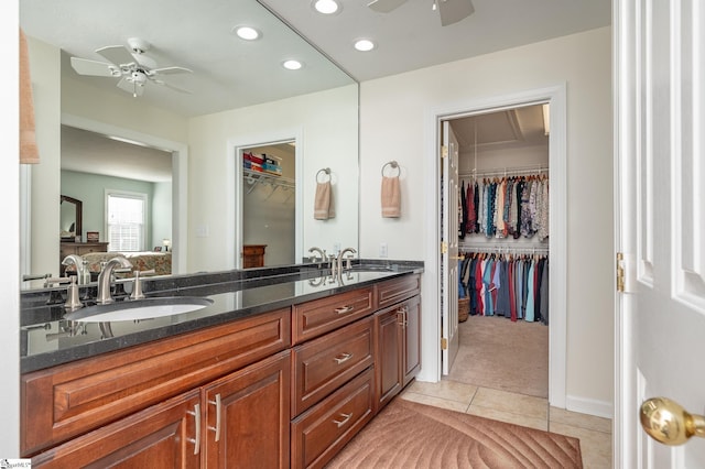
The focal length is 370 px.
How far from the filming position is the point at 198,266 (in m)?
1.92

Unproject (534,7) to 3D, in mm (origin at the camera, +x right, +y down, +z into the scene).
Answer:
(1071, -1336, 2176)

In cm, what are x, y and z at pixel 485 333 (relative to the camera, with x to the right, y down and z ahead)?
(156, 116, 437)

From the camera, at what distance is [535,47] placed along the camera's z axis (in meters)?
2.57

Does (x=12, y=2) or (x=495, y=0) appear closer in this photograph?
(x=12, y=2)

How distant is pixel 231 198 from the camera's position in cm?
217

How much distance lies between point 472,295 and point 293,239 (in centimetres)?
349

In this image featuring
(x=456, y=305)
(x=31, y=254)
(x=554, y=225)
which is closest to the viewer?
(x=31, y=254)

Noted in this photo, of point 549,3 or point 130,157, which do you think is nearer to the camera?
point 130,157

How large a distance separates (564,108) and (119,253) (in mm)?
2723

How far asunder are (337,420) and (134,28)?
203cm

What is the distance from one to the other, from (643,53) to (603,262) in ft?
6.73

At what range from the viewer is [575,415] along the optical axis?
7.82ft

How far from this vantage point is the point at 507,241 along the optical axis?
17.4 ft

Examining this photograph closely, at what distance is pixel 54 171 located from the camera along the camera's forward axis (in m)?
1.37

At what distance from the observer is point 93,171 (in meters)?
1.49

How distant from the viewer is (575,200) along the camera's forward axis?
246 cm

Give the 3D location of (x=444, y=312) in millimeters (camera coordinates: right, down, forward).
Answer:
(745, 629, 3002)

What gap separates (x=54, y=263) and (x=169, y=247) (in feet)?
1.54

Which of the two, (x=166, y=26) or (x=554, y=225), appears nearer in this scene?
(x=166, y=26)

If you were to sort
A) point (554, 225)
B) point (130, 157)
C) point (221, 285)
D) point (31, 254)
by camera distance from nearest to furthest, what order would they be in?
point (31, 254) < point (130, 157) < point (221, 285) < point (554, 225)

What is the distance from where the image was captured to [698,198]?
46 centimetres

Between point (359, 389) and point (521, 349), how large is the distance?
2407mm
